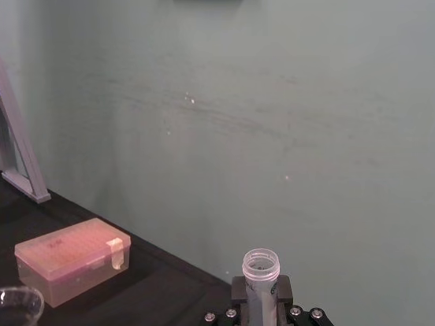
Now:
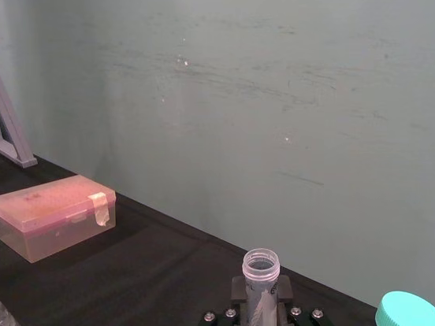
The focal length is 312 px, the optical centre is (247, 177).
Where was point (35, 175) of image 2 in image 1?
[50, 212]
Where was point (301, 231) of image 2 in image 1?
[298, 264]
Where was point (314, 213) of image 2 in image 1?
[311, 248]
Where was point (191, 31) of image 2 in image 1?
[198, 72]
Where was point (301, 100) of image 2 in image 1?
[300, 142]
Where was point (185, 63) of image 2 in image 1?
[192, 101]
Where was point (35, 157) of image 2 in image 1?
[49, 192]
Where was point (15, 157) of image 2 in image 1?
[30, 193]
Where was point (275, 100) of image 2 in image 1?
[276, 141]
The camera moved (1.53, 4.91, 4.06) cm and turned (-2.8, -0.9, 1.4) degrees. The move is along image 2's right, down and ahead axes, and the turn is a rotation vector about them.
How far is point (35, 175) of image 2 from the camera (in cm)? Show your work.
Same point in image 1: (50, 212)
Lens distortion: small
With the camera's turn undone = (50, 212) rotated by (2.8, 0.9, -1.4) degrees = (58, 201)
Parallax in y = 201 - 175 = 26 px
Pixels from centre = 201 - 177 = 24 px
Depth = (focal length * move down - pixels from centre * move ahead) / parallax = (312 * 4.91 - 24 * 4.06) / 26 = (1531.92 - 97.44) / 26 = 1434.48 / 26 = 55.2 cm
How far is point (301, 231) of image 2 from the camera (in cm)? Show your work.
Same point in image 1: (298, 264)
Lens distortion: small
With the camera's turn undone = (298, 264) rotated by (2.8, 0.9, -1.4) degrees = (304, 247)
Parallax in y = 247 - 231 = 16 px
Pixels from centre = 247 - 177 = 70 px
Depth = (focal length * move down - pixels from centre * move ahead) / parallax = (312 * 4.91 - 70 * 4.06) / 16 = (1531.92 - 284.2) / 16 = 1247.72 / 16 = 78.0 cm
